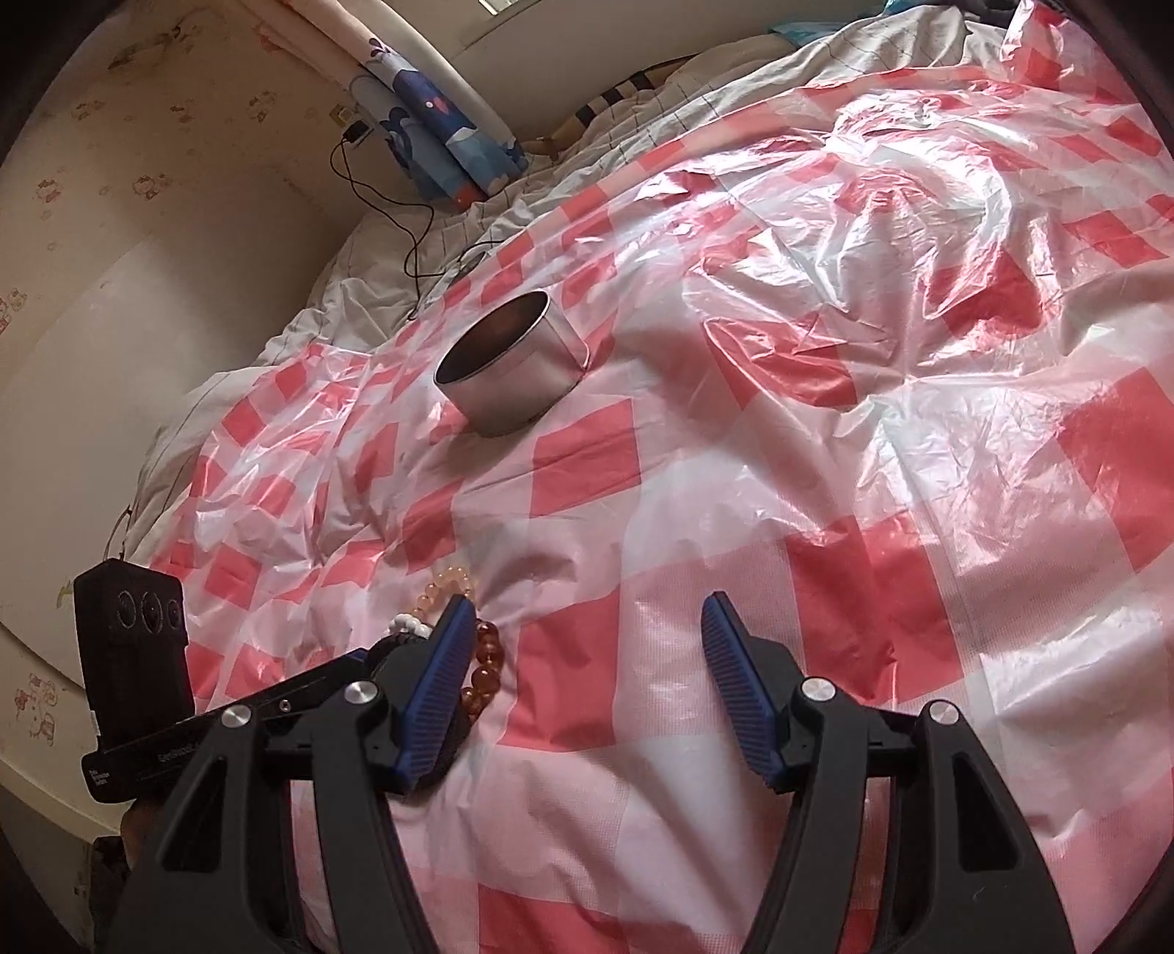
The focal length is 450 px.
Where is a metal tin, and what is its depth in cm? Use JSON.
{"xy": [519, 359], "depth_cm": 25.6}
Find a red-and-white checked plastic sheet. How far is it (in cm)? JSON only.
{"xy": [874, 319], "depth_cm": 15.8}
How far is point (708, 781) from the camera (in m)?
0.093
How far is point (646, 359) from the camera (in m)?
0.230
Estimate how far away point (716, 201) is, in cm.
32.5
